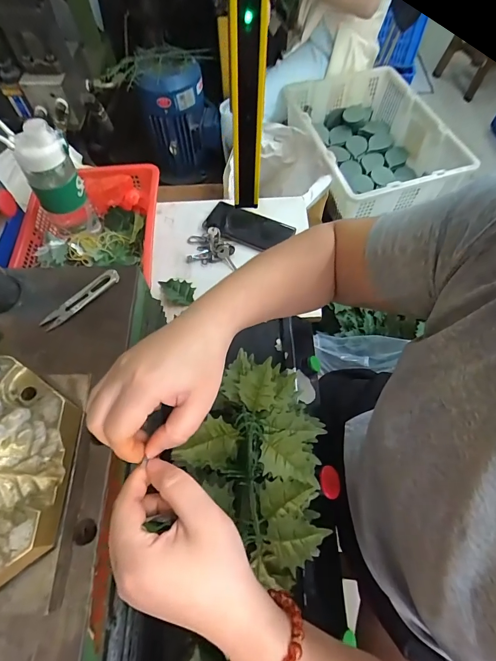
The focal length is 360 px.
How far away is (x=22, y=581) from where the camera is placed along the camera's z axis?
0.286 metres

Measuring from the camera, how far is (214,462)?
0.423m

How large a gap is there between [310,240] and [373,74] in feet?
3.222

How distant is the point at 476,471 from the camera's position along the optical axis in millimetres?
234

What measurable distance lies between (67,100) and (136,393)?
999mm

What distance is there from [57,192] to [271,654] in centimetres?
64.4

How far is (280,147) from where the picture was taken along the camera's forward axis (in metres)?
1.048

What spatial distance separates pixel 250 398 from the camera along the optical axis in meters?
0.445

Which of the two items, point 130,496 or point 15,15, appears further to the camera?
point 15,15

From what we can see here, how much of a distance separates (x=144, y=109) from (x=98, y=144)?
1.011 ft

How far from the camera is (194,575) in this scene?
0.213 meters

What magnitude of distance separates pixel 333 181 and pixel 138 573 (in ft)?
2.928

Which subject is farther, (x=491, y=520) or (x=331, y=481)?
(x=331, y=481)

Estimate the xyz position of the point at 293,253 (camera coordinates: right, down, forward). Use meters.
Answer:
(0.044, -0.074, 0.351)

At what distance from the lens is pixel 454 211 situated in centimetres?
25.1

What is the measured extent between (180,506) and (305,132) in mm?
1019

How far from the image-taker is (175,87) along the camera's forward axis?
3.344ft

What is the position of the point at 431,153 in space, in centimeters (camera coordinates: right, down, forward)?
(50.5, -48.8, 100.4)

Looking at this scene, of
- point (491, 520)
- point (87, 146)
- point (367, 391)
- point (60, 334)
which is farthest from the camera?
point (87, 146)

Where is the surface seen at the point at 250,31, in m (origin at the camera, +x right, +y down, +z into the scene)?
(0.002, -0.246, 0.299)

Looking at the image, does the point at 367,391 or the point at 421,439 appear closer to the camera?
the point at 421,439

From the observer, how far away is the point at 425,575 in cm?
25.5

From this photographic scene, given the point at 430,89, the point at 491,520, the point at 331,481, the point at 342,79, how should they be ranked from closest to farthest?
the point at 491,520
the point at 331,481
the point at 342,79
the point at 430,89
